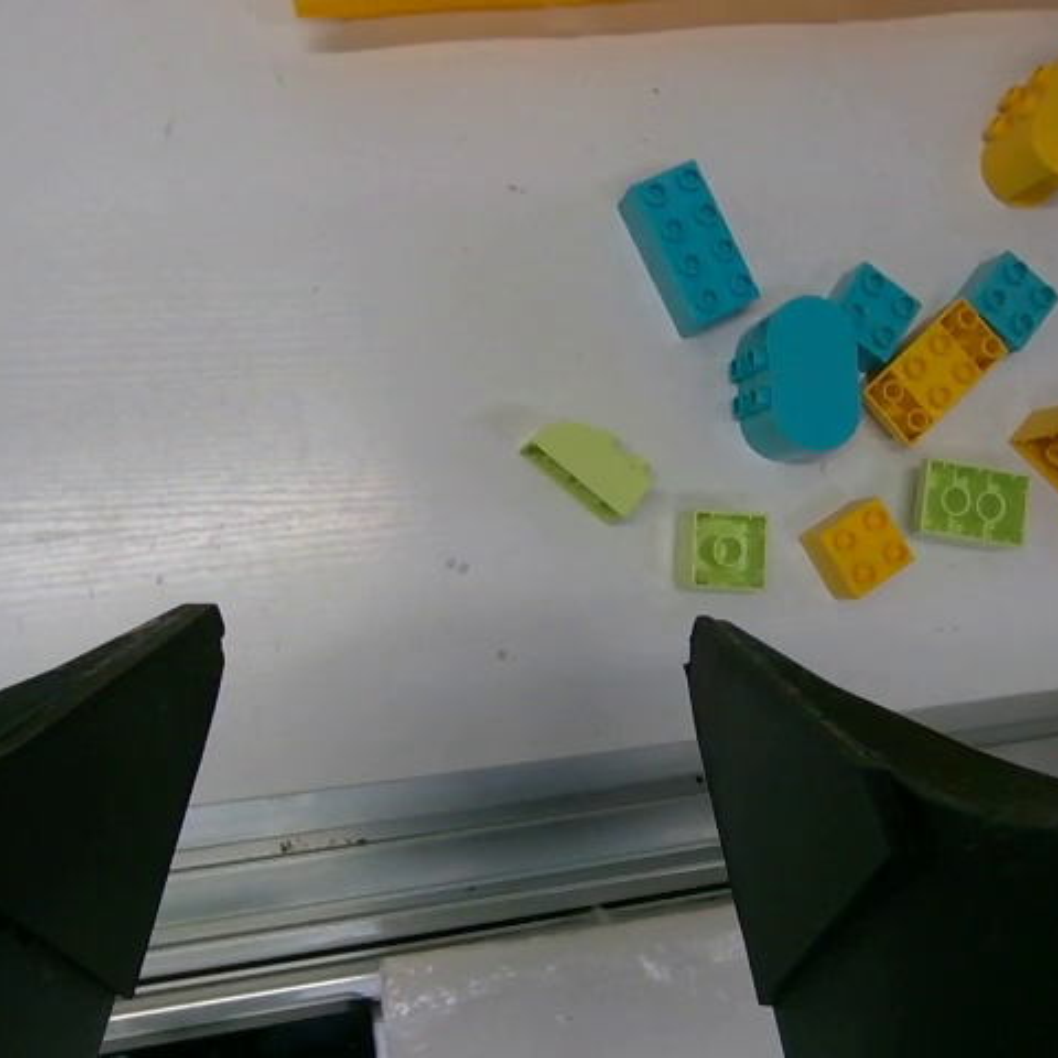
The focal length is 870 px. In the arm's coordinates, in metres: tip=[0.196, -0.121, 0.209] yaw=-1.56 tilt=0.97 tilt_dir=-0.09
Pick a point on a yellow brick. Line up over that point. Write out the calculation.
Yellow brick: pixel (860, 549)
Going straight down, the gripper lands at: (397, 616)
Error right in the picture ≈ 0.188 m
Error up in the picture ≈ 0.029 m
Picture right, in the arm's axes = (cos(yaw), sin(yaw)) = (cos(-1.56), sin(-1.56)) = (0.011, -1.000)
Picture up, in the arm's axes = (-sin(yaw), cos(yaw)) = (1.000, 0.011)
Move = error right × picture right + error up × picture up = 0.188 × (0.011, -1.000) + 0.029 × (1.000, 0.011) = (0.031, -0.188) m
New position = tip + move = (0.196, -0.121) + (0.031, -0.188) = (0.227, -0.309) m
Length of the move = √(0.031² + (-0.188)²) = 0.191 m
Lined up already (within 0.02 m)? 0.191 ≥ 0.02, so no
